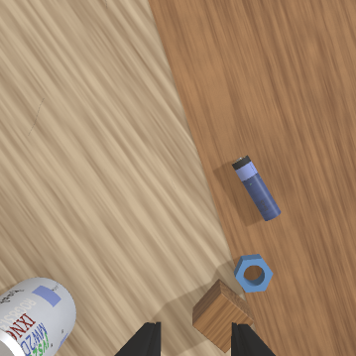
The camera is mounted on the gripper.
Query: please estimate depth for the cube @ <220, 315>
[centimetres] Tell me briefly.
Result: 32.3 cm or so.
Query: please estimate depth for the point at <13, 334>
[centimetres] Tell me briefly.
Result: 27.0 cm or so.
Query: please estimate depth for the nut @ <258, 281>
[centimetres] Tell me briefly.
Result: 35.0 cm or so.
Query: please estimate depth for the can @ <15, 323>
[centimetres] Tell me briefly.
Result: 28.0 cm or so.
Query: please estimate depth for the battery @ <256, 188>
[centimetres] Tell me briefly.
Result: 33.7 cm or so.
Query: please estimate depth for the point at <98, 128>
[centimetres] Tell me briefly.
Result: 36.2 cm or so.
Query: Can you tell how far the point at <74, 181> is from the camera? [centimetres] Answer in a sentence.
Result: I'd estimate 36.6 cm.
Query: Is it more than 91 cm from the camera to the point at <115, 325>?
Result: no
